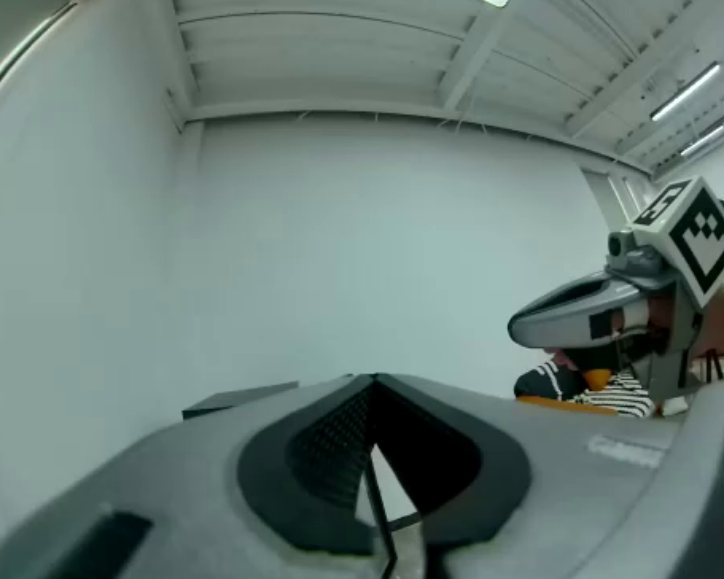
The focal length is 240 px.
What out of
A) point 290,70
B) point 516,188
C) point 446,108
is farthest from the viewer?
point 516,188

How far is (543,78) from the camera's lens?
1424mm

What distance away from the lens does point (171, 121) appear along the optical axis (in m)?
1.014

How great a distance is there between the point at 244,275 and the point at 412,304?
0.938 metres

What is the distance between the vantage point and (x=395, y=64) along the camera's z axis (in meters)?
1.274

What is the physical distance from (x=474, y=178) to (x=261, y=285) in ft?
5.788

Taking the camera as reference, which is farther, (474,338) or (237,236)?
(474,338)

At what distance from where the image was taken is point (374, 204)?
144.2 cm

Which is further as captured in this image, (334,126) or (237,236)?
(334,126)

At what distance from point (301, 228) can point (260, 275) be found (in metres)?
0.351

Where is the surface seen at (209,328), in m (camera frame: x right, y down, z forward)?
(-0.754, 0.208, 1.082)

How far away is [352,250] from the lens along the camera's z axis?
1.349m

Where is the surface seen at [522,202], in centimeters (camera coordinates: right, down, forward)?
(143.6, -74.2, 180.8)

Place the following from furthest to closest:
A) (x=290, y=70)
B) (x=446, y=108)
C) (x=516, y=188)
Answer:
(x=516, y=188) > (x=446, y=108) > (x=290, y=70)

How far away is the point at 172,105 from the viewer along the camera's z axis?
0.978 meters

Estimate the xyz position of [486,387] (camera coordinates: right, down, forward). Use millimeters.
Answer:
(773, 631, 1384)

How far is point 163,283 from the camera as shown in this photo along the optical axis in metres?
0.998

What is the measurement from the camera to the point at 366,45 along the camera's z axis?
1.096 meters

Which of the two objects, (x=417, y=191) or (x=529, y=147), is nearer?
(x=417, y=191)

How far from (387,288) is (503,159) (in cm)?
178.5

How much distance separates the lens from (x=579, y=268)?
6.100ft

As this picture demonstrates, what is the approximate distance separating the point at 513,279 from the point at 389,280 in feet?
3.237

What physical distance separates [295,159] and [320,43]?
78.5cm
